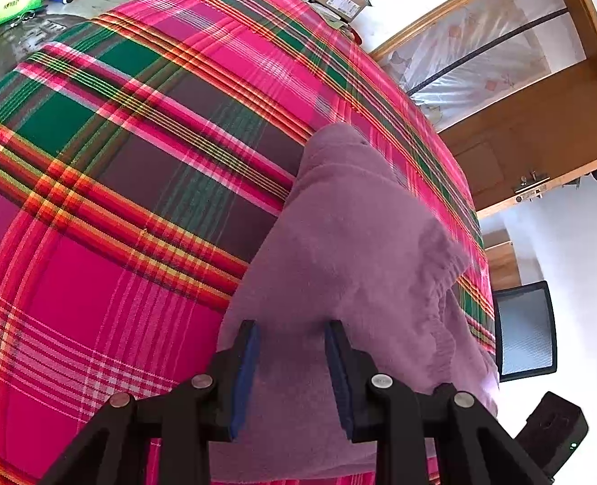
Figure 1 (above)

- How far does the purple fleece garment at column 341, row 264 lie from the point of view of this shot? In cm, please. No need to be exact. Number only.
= 14
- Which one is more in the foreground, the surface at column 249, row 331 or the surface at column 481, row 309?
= surface at column 249, row 331
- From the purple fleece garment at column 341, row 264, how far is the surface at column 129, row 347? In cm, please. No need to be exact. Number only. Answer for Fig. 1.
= 11
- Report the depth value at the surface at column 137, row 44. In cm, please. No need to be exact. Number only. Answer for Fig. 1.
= 14
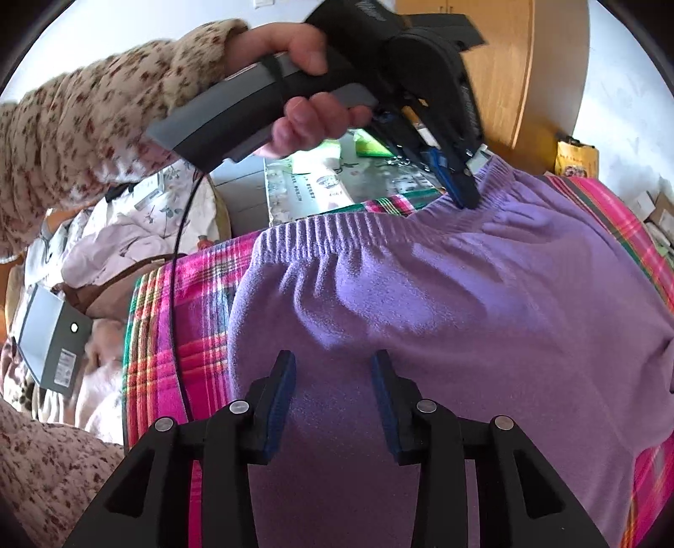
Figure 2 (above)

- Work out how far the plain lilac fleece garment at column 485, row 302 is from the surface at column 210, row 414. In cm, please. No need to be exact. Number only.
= 17
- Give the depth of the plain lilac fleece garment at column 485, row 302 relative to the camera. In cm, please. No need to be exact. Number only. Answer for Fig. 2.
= 14
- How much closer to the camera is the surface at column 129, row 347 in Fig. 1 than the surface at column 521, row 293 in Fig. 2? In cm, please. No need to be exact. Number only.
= 4
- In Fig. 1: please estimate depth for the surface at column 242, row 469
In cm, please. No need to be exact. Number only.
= 9
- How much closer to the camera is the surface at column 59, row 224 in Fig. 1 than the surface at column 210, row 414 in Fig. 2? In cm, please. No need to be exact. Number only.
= 3
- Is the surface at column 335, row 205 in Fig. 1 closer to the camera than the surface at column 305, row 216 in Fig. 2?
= Yes
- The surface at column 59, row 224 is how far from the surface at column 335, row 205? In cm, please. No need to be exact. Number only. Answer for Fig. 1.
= 14
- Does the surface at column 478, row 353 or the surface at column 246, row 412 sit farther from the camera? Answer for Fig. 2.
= surface at column 478, row 353
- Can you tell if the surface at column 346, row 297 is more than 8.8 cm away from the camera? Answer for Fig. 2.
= Yes
